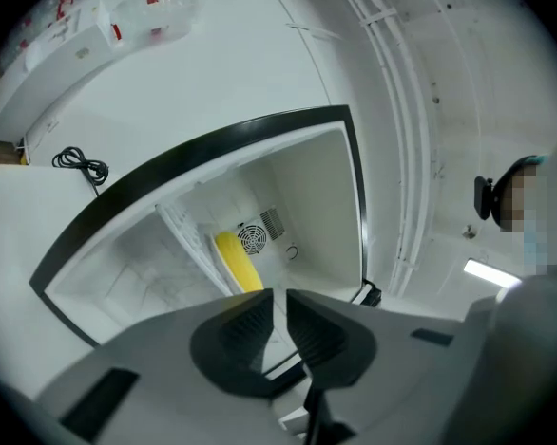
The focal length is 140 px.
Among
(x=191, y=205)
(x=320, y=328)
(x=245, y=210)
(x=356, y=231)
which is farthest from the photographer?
(x=245, y=210)

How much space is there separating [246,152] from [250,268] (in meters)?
0.190

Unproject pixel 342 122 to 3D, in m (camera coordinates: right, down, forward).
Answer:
(0.086, -0.135, 0.159)

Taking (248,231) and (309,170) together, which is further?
(248,231)

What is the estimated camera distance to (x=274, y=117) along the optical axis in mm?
117

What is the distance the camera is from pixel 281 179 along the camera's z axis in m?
0.342

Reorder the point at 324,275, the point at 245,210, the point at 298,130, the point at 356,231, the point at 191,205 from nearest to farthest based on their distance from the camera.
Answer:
the point at 298,130 → the point at 356,231 → the point at 191,205 → the point at 245,210 → the point at 324,275

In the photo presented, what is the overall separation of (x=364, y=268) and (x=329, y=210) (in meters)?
0.172

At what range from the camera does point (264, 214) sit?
1.222 ft

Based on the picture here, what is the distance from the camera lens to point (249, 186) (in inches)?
13.13

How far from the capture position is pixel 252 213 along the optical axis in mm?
355

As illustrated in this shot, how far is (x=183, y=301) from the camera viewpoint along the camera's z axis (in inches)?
12.06

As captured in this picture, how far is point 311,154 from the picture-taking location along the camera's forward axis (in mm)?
226

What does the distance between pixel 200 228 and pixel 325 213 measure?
0.265 metres

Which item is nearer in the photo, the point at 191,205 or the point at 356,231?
the point at 356,231

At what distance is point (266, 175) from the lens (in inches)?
13.57

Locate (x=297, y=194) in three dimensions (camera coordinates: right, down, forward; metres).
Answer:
(0.045, -0.064, 0.326)

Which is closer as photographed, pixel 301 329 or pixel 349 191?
pixel 301 329

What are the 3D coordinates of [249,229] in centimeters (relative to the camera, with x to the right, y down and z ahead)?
(-7.2, 1.7, 35.1)

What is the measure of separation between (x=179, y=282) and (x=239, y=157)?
344mm

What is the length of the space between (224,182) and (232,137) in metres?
0.215

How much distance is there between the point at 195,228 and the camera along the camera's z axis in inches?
9.56

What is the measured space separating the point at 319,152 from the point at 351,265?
0.835 feet
